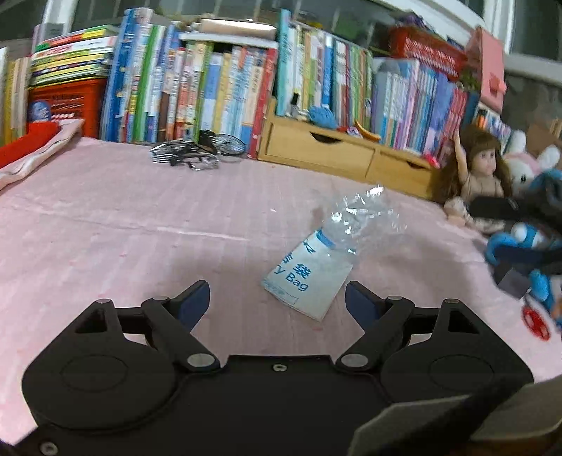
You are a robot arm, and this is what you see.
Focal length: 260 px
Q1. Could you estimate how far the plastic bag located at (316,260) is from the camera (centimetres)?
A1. 27.5

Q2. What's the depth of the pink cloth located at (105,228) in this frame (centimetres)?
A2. 23.7

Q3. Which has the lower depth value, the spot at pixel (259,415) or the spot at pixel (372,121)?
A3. spot at pixel (259,415)

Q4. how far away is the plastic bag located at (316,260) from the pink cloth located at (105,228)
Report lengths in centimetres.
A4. 22.9

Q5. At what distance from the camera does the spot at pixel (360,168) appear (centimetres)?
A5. 57.6

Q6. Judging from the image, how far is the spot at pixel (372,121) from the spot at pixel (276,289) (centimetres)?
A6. 51.1

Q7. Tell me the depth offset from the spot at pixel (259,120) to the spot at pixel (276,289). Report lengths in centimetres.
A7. -28.8

